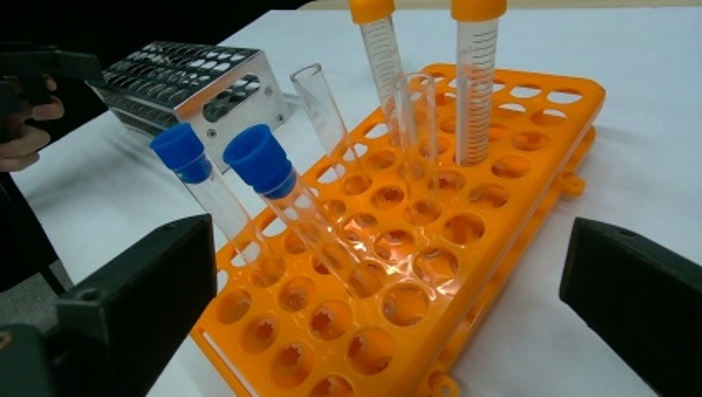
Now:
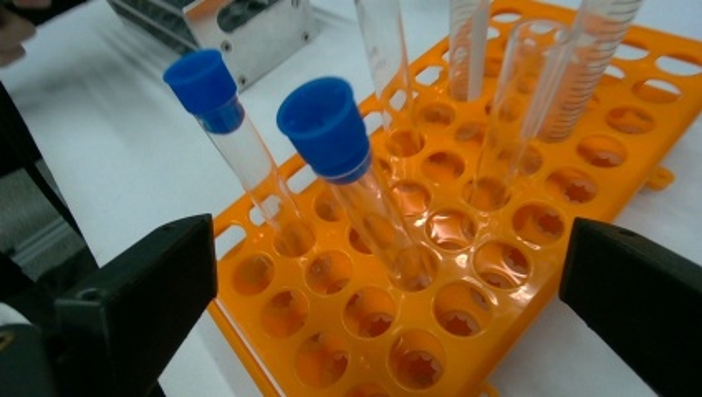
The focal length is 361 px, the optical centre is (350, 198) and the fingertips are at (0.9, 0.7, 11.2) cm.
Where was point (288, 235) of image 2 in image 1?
[263, 270]
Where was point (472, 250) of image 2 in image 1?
[411, 257]
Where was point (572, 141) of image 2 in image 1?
[487, 163]
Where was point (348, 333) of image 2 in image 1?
[312, 339]
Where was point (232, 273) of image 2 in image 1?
[217, 308]
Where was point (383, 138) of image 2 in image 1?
[338, 184]
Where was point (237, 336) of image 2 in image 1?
[219, 358]
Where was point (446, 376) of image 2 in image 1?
[394, 359]
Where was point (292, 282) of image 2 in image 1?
[265, 306]
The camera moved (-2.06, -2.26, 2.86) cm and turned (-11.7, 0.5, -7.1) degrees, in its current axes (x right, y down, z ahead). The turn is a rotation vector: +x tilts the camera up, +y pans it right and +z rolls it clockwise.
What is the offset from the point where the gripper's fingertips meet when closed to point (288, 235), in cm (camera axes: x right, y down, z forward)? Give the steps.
Same point in image 1: (263, 270)
Lens distortion: small
Without the rotation = (263, 270) rotated by (11.7, -0.5, 7.1) degrees = (258, 184)
Shift in y = 184 − 235 = -51 px
Pixels from centre = 184 − 198 = -14 px
Depth = (focal length × move down − pixels from centre × move ahead) / shift = (361 × (-2.26) − (-14) × 2.86) / (-51) = (-815.86 − (-40.04)) / (-51) = -775.82 / (-51) = 15.2 cm
Right of the camera = (x − centre x) × depth / focal length = (288 − 350) × 15.2 / 361 = -2.6 cm
Down from the camera = (y − centre y) × depth / focal length = (235 − 198) × 15.2 / 361 = 1.6 cm
From the fingertips = (right, down, depth) − fingertips = (-2.6, 1.6, 15.2) − (0.9, 0.7, 11.2) = (-3.5, 0.9, 4.0) cm
Is that point where the fingertips would close? no
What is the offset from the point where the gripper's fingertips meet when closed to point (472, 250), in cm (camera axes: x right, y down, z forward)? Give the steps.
Same point in image 1: (411, 257)
Lens distortion: small
Without the rotation = (411, 257) rotated by (11.7, -0.5, 7.1) degrees = (404, 190)
Shift in x = 404 − 472 = -68 px
Pixels from centre = 404 − 350 = 54 px
Depth = (focal length × move right − pixels from centre × move ahead) / shift = (361 × (-2.06) − 54 × 2.86) / (-68) = (-743.66 − 154.44) / (-68) = -898.1 / (-68) = 13.2 cm
Right of the camera = (x − centre x) × depth / focal length = (472 − 350) × 13.2 / 361 = 4.5 cm
Down from the camera = (y − centre y) × depth / focal length = (250 − 198) × 13.2 / 361 = 1.9 cm
From the fingertips = (right, down, depth) − fingertips = (4.5, 1.9, 13.2) − (0.9, 0.7, 11.2) = (3.6, 1.2, 2.0) cm
Is that point where the fingertips would close? maybe
